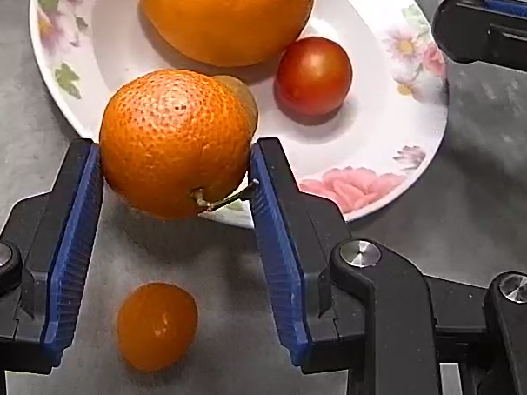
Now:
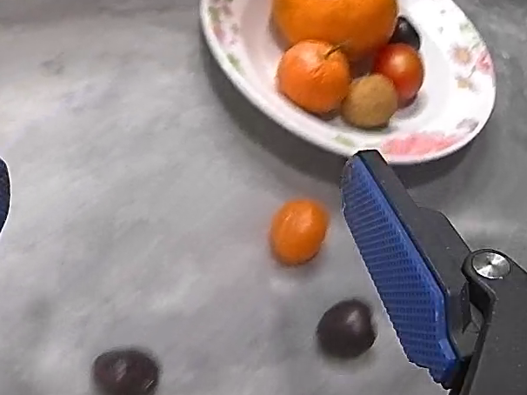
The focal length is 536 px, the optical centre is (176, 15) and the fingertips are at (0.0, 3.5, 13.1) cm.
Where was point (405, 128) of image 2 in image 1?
[324, 158]
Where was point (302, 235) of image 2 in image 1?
[158, 338]
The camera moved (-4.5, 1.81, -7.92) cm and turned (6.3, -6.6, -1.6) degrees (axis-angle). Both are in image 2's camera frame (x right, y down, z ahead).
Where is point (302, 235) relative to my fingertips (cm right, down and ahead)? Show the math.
In image 1: (158, 338)
Lens distortion: too large to triangulate
Depth: about 20.3 cm
Right of the camera: about 5.2 cm
Down from the camera: about 9.0 cm
From the fingertips = (right, down, depth) - fingertips = (5.2, 9.0, 20.3) - (0.0, 3.5, 13.1) = (5.2, 5.5, 7.2) cm
Between the fingers? no
